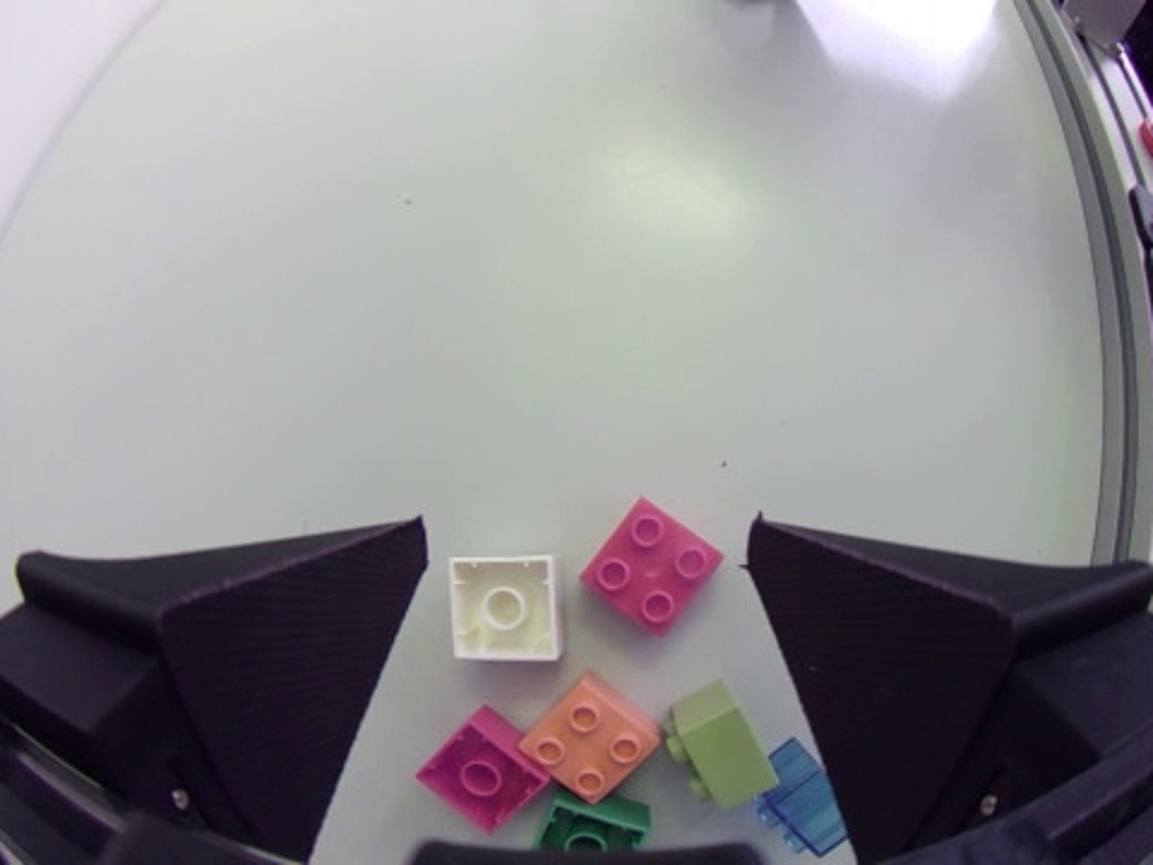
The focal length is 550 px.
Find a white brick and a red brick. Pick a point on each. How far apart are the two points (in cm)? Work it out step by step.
White brick: pixel (500, 609), depth ≈ 15.7 cm
Red brick: pixel (647, 561), depth ≈ 15.1 cm
Offset in the image plane ≈ 4.7 cm
Depth offset = 15.7 − 15.1 = 0.6 cm
Total distance = √(offset in the image plane² + depth offset²) = √(4.7² + 0.6²) = 4.7 cm
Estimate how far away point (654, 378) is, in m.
0.187
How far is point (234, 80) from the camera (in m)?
0.276
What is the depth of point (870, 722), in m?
0.064
